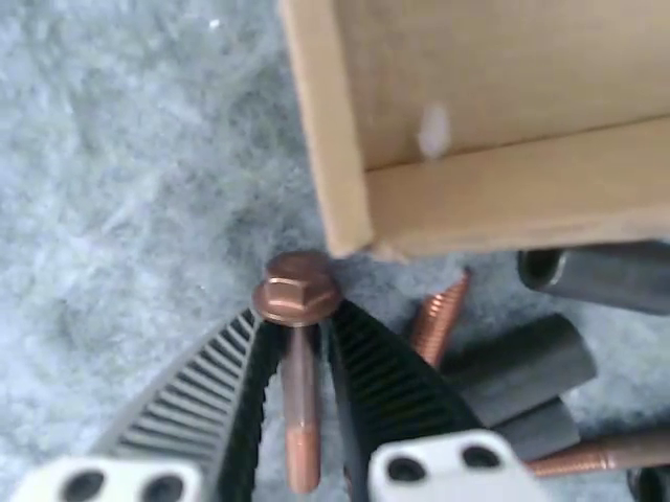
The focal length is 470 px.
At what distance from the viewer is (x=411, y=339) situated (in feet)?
0.387

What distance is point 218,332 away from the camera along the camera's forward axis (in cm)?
10.6

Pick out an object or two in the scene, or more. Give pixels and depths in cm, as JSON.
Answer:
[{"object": "bolt", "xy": [300, 294], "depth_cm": 10.4}, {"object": "box", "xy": [345, 126], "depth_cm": 5.6}]

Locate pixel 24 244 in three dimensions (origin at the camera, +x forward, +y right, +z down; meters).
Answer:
(0.109, -0.071, -0.002)

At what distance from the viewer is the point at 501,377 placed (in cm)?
11.0

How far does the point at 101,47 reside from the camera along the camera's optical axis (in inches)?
3.67

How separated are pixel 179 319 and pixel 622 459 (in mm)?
127

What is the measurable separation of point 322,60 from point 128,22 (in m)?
0.059

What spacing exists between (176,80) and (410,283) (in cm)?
6.9

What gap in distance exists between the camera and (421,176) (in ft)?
0.300

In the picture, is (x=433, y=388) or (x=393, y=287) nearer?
(x=433, y=388)

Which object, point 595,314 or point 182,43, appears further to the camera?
point 595,314

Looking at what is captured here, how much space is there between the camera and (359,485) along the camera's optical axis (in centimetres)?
7.9

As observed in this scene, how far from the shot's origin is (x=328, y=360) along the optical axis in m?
0.112

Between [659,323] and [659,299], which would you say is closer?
[659,299]

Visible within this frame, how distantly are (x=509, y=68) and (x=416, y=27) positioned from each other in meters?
0.021

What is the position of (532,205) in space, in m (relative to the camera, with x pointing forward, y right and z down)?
(0.070, 0.029, -0.007)

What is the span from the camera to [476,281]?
0.379 feet
